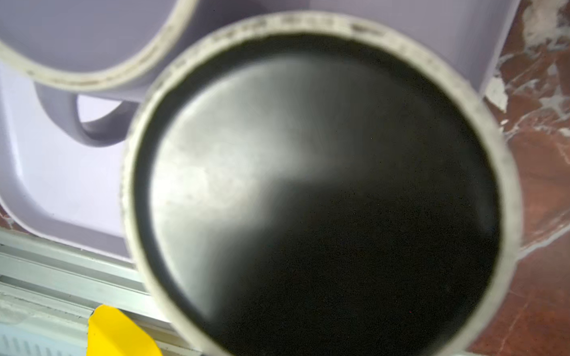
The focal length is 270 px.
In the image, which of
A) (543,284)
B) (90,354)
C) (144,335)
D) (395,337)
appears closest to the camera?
(395,337)

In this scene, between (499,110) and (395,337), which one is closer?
(395,337)

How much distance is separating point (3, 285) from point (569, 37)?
1.347ft

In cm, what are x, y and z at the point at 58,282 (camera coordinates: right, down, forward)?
(-17.8, 7.7, 23.0)

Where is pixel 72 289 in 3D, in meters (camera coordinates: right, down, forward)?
(-0.167, 0.082, 0.230)

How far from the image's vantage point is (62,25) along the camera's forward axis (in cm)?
6.3

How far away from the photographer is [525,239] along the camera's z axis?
5.54 inches

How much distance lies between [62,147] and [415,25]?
8.50 inches

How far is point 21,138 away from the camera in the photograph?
18.6 centimetres

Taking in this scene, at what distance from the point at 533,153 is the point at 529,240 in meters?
0.047

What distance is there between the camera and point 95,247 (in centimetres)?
19.0

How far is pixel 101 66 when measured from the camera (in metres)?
0.063

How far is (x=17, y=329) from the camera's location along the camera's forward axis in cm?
25.7

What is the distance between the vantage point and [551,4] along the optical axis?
0.106 m

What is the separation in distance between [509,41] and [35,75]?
170 mm

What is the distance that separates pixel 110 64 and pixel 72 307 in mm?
251

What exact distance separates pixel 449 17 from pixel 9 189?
28.0 centimetres

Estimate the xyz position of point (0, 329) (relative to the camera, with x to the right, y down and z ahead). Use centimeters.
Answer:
(-25.2, 12.6, 26.3)

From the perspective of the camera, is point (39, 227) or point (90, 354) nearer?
point (39, 227)

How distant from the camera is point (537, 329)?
0.513 feet

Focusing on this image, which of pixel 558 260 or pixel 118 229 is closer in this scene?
pixel 558 260

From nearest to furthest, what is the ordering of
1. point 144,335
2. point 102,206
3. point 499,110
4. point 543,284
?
point 499,110
point 543,284
point 102,206
point 144,335

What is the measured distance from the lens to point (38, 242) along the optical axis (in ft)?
0.722
